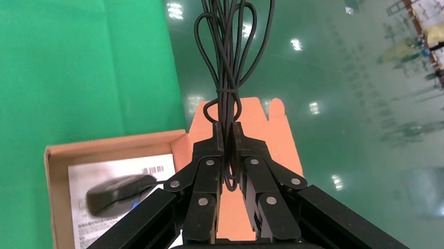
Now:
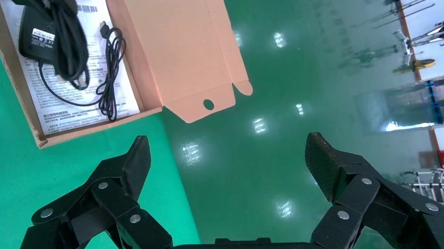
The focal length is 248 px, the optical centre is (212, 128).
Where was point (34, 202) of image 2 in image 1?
out of view
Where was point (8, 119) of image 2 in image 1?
out of view
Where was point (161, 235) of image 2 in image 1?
on the gripper
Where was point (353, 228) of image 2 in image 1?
on the gripper
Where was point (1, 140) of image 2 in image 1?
out of view
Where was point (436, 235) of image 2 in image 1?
on the gripper
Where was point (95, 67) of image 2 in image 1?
hidden
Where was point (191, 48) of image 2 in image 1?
hidden
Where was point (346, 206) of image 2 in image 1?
on the gripper
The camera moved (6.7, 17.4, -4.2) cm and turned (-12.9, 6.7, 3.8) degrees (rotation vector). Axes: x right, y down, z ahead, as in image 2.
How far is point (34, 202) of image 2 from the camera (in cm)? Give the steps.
In image 1: out of view, so can't triangulate
Estimated depth: about 31.8 cm
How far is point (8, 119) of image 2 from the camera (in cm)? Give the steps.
In image 1: out of view, so can't triangulate
Estimated depth: about 31.5 cm
